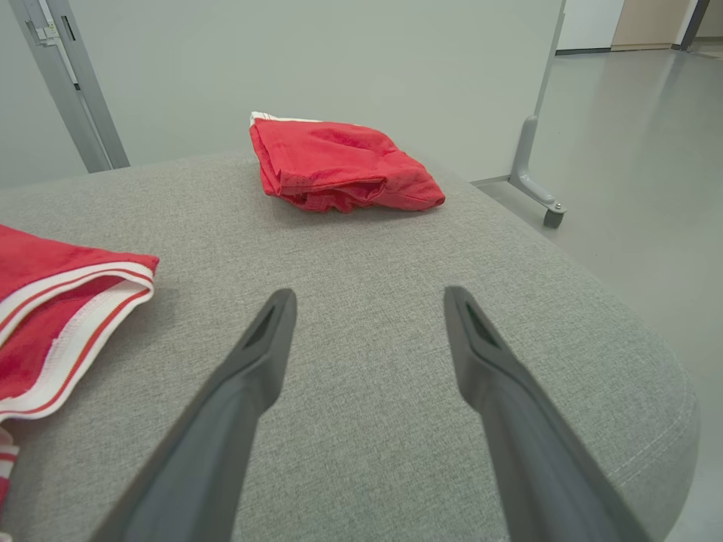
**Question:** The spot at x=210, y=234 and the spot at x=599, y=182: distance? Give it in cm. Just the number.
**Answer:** 147.3

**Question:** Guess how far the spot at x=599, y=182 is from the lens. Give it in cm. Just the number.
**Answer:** 134.8

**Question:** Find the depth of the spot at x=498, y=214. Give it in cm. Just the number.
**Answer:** 35.2

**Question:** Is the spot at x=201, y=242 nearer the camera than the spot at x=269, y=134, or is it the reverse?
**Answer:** spot at x=201, y=242

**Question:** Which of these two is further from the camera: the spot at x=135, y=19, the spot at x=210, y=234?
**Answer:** spot at x=135, y=19

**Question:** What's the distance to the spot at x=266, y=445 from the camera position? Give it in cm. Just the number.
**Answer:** 17.8

